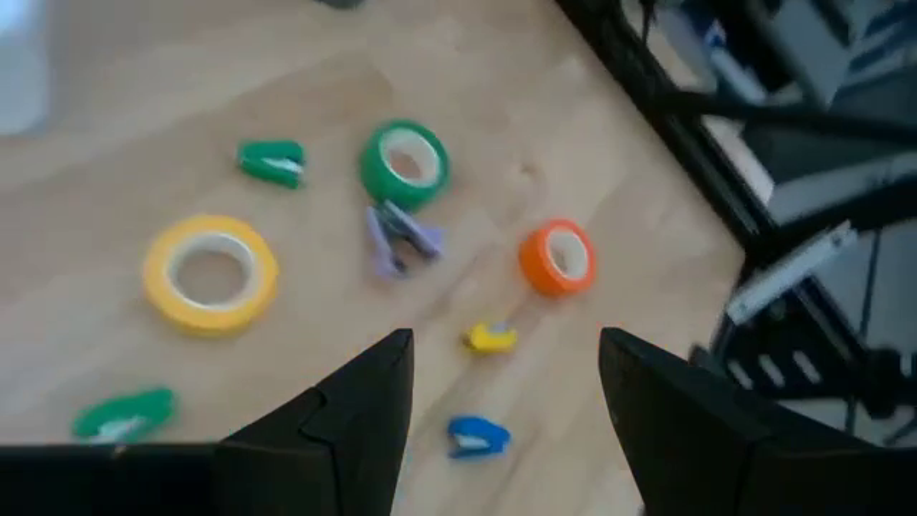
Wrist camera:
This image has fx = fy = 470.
Gripper-to-green clip near (272, 159) alignment offset, please. (in cm)
=> left 12.7 centimeters, up 1.8 centimeters
Compute the distance along the gripper's forward axis from the finger tips to the green clip near (272, 159). (in cm)
=> approximately 19.1 centimeters
